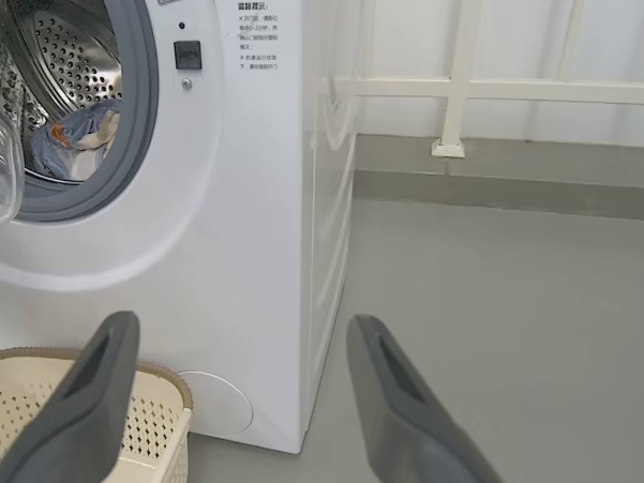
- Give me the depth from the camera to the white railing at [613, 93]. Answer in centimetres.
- Seen from the camera, the white railing at [613, 93] lies at a depth of 118.2 centimetres.
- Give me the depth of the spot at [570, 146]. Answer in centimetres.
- Seen from the camera, the spot at [570, 146] lies at a depth of 134.2 centimetres.
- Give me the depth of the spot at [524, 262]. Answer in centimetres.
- Seen from the camera, the spot at [524, 262] lies at a depth of 101.4 centimetres.
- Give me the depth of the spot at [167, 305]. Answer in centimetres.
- Seen from the camera, the spot at [167, 305] lies at a depth of 50.6 centimetres.
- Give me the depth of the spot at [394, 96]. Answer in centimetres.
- Seen from the camera, the spot at [394, 96] lies at a depth of 121.8 centimetres.
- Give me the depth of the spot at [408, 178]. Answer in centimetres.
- Seen from the camera, the spot at [408, 178] lies at a depth of 121.9 centimetres.
